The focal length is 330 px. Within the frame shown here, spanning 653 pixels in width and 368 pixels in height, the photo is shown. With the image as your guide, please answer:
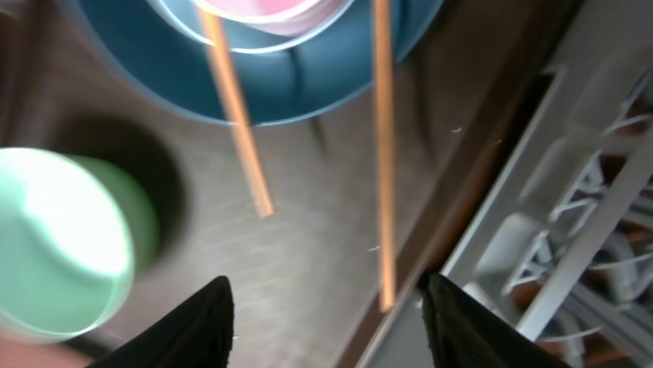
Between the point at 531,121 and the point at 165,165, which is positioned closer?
the point at 531,121

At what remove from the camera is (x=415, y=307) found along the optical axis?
208mm

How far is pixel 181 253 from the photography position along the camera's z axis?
235 mm

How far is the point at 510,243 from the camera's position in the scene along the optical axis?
0.493 feet

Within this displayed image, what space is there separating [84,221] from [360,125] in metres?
0.206

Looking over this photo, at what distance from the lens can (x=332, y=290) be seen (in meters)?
0.230

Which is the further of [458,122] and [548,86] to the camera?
[458,122]

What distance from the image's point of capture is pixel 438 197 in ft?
0.691

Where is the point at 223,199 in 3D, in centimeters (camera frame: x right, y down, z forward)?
(-7.0, 1.0, 22.5)

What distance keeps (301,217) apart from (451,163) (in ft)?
0.335

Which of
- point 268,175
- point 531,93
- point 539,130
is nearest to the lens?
point 539,130

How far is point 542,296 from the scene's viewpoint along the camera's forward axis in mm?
118

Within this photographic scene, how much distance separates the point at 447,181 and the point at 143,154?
20.2cm

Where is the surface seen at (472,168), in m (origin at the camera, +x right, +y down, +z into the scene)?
(0.089, -0.009, 0.202)

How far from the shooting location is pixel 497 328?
0.063 meters

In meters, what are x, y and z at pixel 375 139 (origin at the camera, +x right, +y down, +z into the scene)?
(0.030, -0.028, 0.209)

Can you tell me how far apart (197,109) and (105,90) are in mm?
97

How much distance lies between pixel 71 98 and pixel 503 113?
279 mm

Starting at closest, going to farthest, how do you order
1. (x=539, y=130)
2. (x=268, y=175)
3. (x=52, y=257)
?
1. (x=539, y=130)
2. (x=268, y=175)
3. (x=52, y=257)

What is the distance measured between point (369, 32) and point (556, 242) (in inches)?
5.40

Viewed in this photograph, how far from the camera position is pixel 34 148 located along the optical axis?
0.755 feet

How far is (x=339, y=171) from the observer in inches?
8.44

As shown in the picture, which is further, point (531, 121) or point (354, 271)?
point (354, 271)
